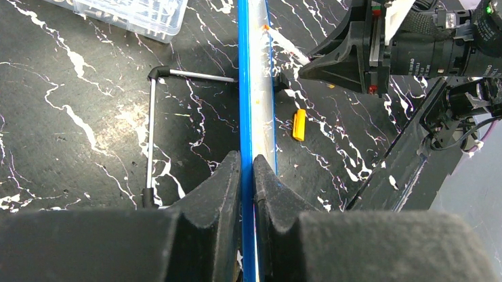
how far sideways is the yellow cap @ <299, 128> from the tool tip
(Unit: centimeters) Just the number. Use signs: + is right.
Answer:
+6.6
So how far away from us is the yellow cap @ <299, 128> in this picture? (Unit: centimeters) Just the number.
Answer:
38.7
